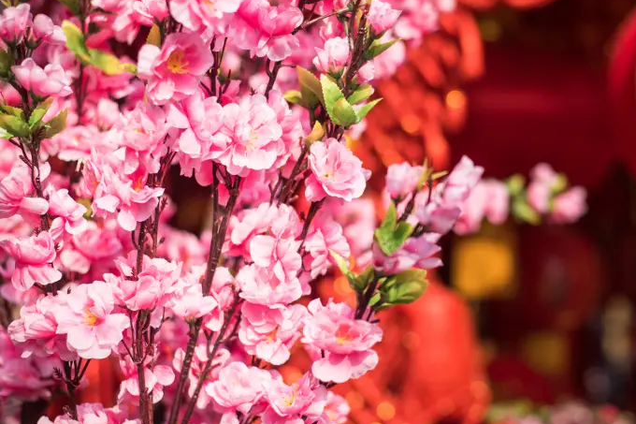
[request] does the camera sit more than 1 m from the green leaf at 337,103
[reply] no
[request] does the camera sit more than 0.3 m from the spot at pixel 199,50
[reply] yes
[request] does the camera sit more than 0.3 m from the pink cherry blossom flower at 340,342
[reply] yes
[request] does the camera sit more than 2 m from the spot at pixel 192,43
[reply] no
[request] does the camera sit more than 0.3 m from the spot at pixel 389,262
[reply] yes
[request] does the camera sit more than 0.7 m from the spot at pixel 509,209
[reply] yes
